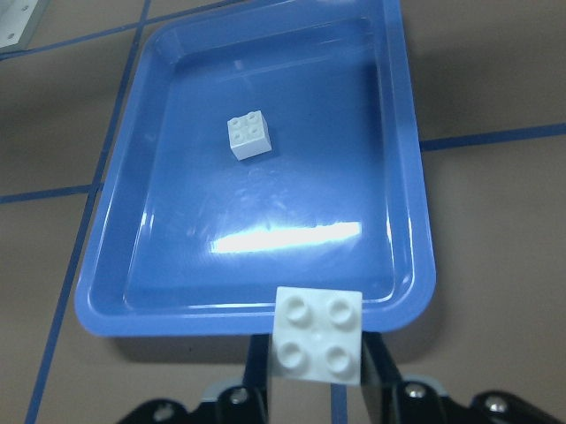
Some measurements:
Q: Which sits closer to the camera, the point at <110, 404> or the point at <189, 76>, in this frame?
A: point at <110, 404>
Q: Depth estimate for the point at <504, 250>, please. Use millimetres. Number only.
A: 273
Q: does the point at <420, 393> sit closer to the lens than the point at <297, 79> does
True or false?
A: True.
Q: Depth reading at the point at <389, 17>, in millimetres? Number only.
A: 358
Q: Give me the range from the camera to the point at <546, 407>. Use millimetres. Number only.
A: 228
